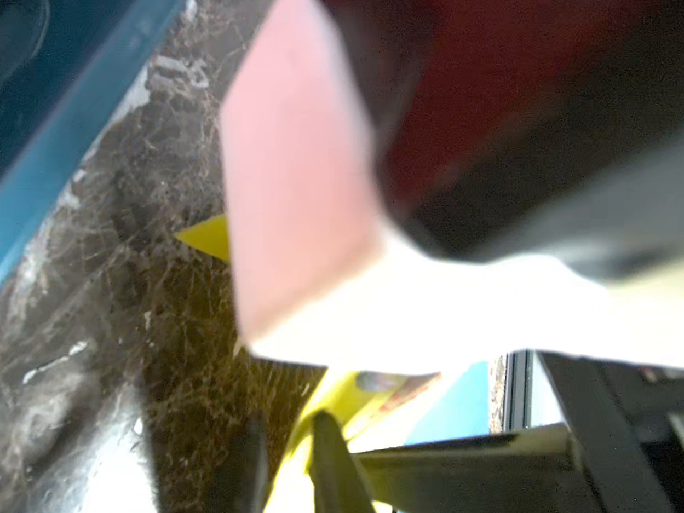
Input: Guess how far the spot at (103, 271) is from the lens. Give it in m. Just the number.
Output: 0.099
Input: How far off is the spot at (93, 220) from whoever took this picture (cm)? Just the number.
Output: 9.7
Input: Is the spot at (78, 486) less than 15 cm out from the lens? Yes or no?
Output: yes
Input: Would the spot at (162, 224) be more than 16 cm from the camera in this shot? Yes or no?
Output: no
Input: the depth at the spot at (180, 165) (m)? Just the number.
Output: 0.117
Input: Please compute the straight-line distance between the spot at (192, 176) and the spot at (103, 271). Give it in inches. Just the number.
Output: 1.6
